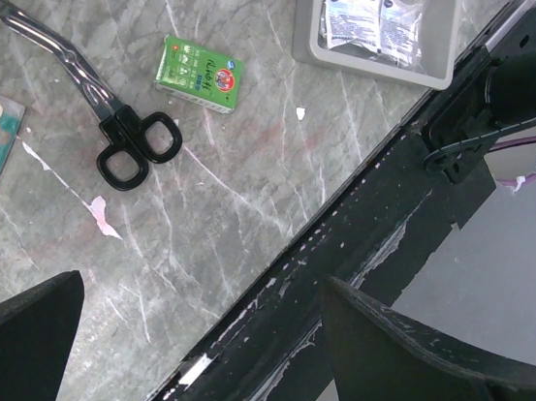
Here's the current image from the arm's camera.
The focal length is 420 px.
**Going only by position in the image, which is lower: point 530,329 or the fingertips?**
point 530,329

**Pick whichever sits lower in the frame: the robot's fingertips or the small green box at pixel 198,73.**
the robot's fingertips

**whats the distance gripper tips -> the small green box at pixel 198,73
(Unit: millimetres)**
182

